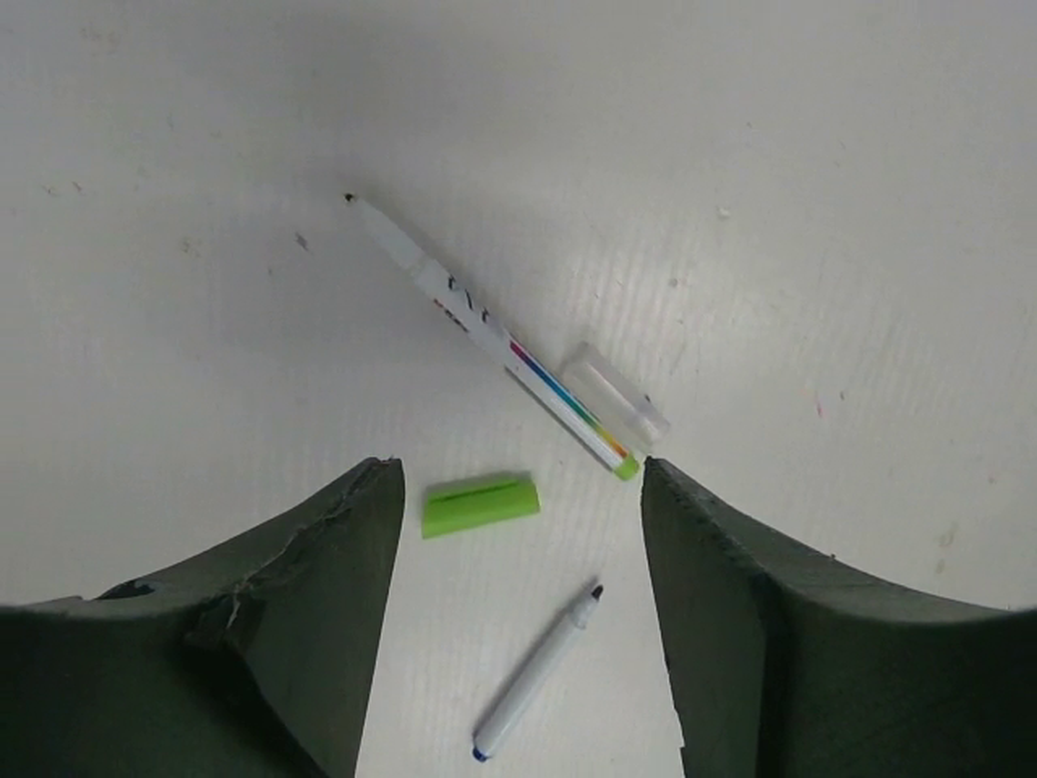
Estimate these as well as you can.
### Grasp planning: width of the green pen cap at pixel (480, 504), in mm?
I'd estimate 17 mm.

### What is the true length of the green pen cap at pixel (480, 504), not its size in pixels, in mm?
Around 40 mm, longest side.

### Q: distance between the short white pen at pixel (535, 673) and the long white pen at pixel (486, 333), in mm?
Estimated: 134 mm.

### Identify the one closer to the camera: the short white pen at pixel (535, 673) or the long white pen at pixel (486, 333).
The long white pen sits closer.

